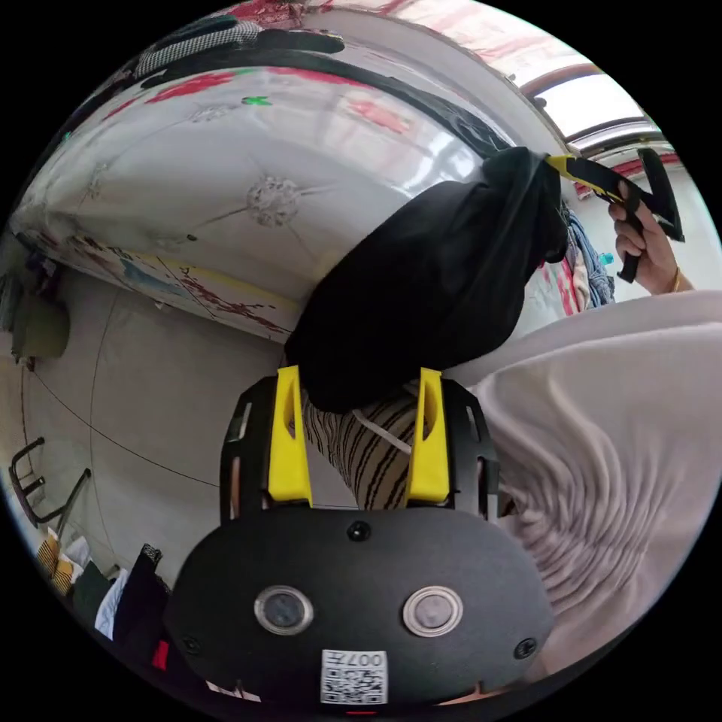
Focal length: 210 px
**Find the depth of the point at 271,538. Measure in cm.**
4.2 centimeters

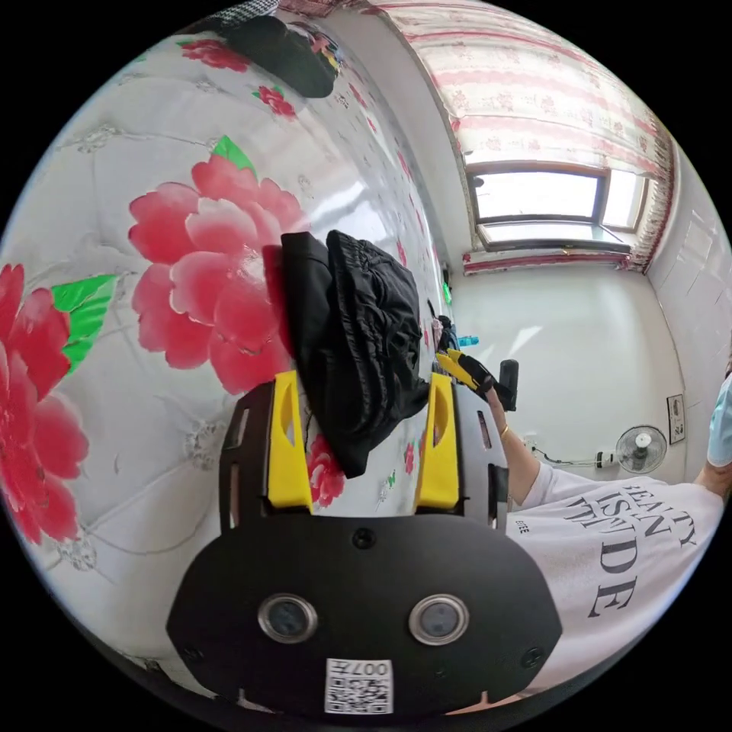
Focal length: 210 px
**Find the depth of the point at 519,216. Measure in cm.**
129.6 centimeters

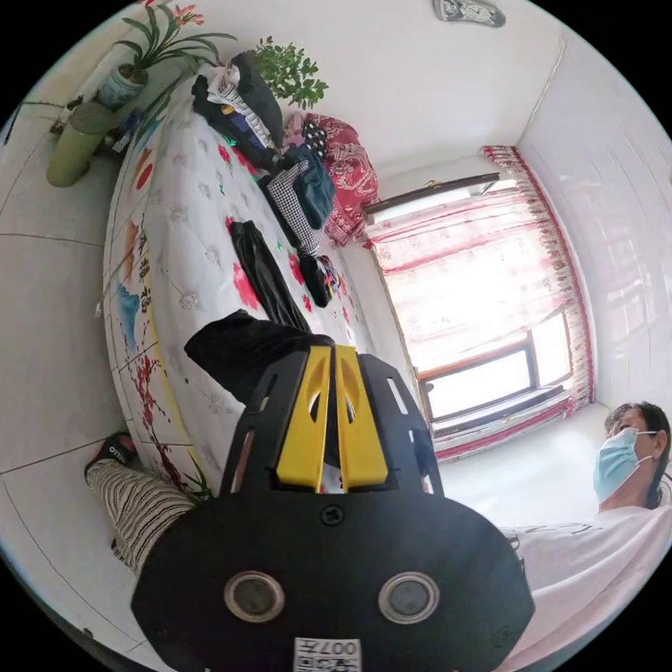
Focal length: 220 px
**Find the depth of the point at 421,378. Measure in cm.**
223.2 centimeters

